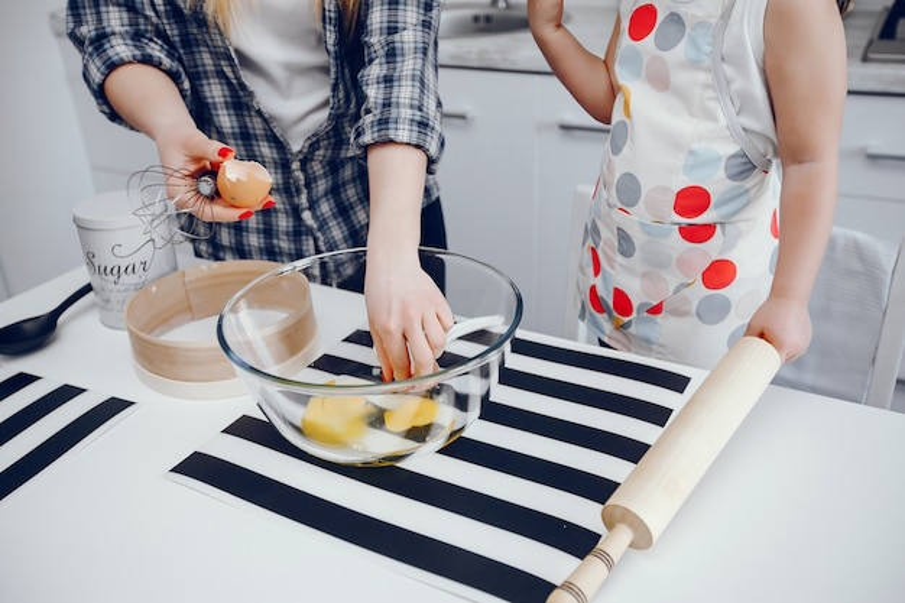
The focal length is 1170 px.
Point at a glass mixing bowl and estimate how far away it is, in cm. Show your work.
Pixel: (344, 366)
Endpoints: (226, 355), (503, 357)
Apparent span = sqrt((503 - 226)**2 + (357 - 355)**2) = 277 px
Actual span ~ 24.3 cm
Distance = focal length * actual span / apparent span = 1170 * 24.3 / 277 = 102.6 cm
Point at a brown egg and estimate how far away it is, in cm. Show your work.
Pixel: (243, 182)
Endpoints: (217, 177), (269, 188)
Apparent span = sqrt((269 - 217)**2 + (188 - 177)**2) = 53 px
Actual span ~ 4.6 cm
Distance = focal length * actual span / apparent span = 1170 * 4.6 / 53 = 101.5 cm
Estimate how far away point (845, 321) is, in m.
1.149
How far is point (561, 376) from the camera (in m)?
1.027
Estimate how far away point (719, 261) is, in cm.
119.7
